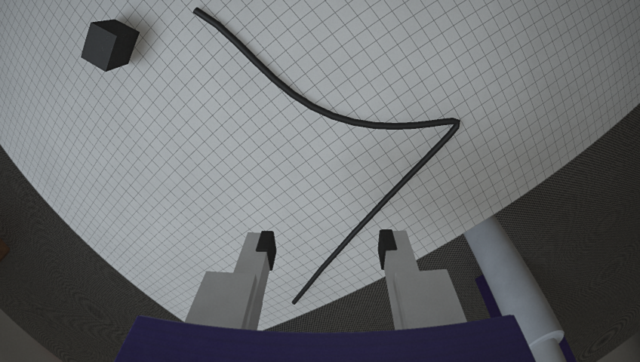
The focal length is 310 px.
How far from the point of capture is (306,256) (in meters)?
0.289

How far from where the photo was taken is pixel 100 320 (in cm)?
166.1

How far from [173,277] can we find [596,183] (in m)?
1.580

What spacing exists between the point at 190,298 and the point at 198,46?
0.937 feet

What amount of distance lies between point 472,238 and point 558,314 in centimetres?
170.0

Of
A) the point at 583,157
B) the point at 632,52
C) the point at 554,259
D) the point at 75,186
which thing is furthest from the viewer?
the point at 554,259

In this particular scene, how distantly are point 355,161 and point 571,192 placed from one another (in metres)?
1.327

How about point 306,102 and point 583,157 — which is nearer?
point 306,102

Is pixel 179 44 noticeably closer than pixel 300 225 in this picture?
Yes

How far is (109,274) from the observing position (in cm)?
136.9

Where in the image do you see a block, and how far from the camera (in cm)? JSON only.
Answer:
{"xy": [109, 44], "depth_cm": 16.3}

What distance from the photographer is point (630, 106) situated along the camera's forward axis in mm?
193

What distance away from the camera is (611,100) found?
0.194 m

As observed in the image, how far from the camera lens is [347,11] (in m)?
0.183

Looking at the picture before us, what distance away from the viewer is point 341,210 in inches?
10.27

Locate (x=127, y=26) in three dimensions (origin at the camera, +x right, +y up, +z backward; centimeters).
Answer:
(-14.6, 11.8, -18.3)

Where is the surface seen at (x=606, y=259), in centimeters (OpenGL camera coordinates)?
(173.2, -47.7, -124.9)

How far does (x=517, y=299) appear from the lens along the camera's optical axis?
1.439 feet
